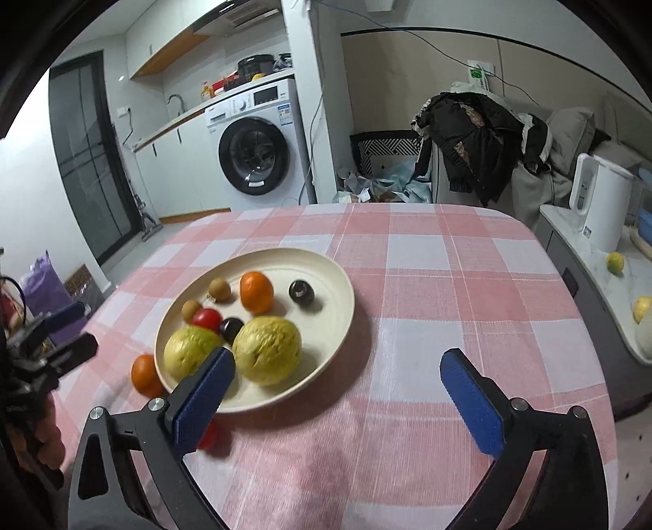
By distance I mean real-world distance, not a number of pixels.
### Distance, the spot at (320, 140) to the spot at (212, 197)? Tell me briefly.
Estimated: 1063 millimetres.

### What's the range from the camera to the spot at (269, 131)? Answer in a sentence.
It's about 1111 millimetres away.

### Which is nearest the camera out of the spot at (242, 110) and the spot at (341, 248)? Answer in a sentence.
The spot at (341, 248) is closer.

### Would the spot at (212, 197) be farther from the viewpoint than the spot at (354, 451)? Write 1 for yes and 0 for no.
1

### Which of the spot at (426, 104) and the spot at (320, 140) is at the front, depth-wise? Answer in a sentence.
The spot at (426, 104) is in front.

